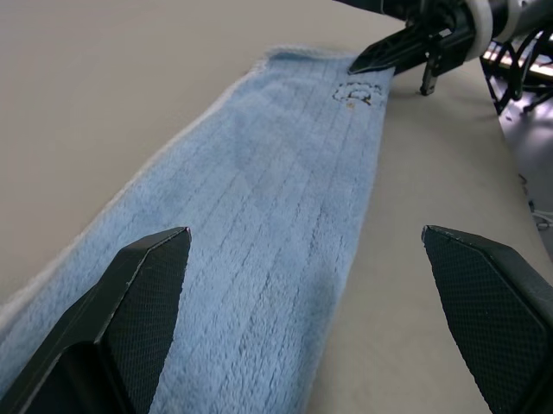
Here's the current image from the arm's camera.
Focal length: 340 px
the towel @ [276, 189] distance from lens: 16.7 cm
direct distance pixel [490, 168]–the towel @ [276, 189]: 17.5 cm
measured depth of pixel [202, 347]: 10.5 cm
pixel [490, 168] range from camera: 24.6 cm
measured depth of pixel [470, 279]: 7.8 cm
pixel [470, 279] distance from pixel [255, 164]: 12.3 cm
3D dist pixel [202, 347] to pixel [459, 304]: 7.4 cm
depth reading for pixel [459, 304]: 8.2 cm
